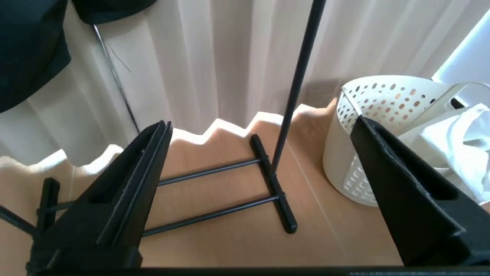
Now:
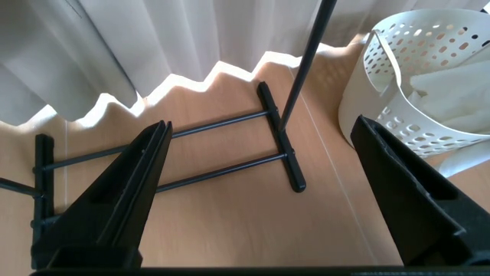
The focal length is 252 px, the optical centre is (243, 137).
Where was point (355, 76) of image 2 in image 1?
[333, 128]
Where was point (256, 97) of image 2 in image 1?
[249, 148]
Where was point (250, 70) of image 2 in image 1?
[244, 127]
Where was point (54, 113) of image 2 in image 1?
[64, 157]
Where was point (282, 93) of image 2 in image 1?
[272, 144]
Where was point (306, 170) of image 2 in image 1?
[297, 212]
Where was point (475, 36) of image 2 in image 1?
[423, 96]
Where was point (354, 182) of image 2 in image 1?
[342, 223]
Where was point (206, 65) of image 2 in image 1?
[206, 120]
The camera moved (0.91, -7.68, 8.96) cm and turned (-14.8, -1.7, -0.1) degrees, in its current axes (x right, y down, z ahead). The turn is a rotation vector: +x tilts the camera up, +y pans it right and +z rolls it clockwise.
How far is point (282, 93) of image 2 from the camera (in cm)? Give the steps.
In image 1: (272, 144)
Lens distortion: small
With the camera's turn undone = (272, 144) rotated by (14.8, 1.7, 0.1) degrees = (281, 78)
Disparity in y = 78 − 93 = -15 px
Pixels from centre = 78 − 137 = -59 px
Depth = (focal length × move down − pixels from centre × move ahead) ÷ disparity = (252 × (-7.68) − (-59) × 8.96) ÷ (-15) = (-1935.36 − (-528.64)) ÷ (-15) = -1406.72 ÷ (-15) = 93.8 cm
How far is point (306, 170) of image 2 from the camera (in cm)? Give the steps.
In image 1: (297, 212)
Lens distortion: small
With the camera's turn undone = (297, 212) rotated by (14.8, 1.7, 0.1) degrees = (302, 145)
Disparity in y = 145 − 170 = -25 px
Pixels from centre = 145 − 137 = 8 px
Depth = (focal length × move down − pixels from centre × move ahead) ÷ disparity = (252 × (-7.68) − 8 × 8.96) ÷ (-25) = (-1935.36 − 71.68) ÷ (-25) = -2007.04 ÷ (-25) = 80.3 cm
